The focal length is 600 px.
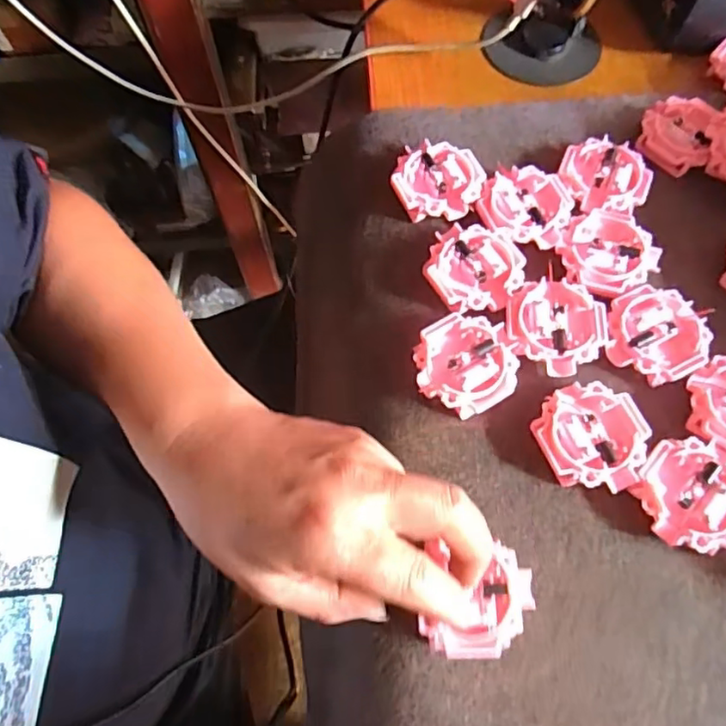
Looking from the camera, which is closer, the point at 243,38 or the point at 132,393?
the point at 132,393

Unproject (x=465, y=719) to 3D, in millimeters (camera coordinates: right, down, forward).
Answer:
(45, 157, 263)

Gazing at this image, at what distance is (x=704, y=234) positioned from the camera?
1.196 feet

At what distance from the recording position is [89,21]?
68.2 centimetres

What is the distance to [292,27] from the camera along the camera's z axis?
29.44 inches

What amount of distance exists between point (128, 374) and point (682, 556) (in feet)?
0.912

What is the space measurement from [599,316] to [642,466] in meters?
0.083

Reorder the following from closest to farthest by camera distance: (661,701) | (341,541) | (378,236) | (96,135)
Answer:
(341,541), (661,701), (378,236), (96,135)

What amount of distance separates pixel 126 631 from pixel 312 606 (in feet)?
0.549

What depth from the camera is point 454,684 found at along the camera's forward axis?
26.9 cm

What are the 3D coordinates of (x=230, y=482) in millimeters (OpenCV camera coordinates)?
(-54, 49, 245)

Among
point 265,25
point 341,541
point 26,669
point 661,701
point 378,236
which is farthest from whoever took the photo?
point 265,25

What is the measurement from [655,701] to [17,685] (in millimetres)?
298

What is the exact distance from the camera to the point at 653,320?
0.323 meters

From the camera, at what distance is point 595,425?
302mm

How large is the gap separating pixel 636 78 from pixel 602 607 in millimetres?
355

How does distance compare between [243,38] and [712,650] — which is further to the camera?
[243,38]

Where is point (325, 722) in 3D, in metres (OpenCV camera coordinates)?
(-0.018, 0.176, 0.293)

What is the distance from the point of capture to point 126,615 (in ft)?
1.184

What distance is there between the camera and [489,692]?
0.268 m

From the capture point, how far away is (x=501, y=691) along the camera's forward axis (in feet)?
0.880

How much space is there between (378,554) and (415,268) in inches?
6.94
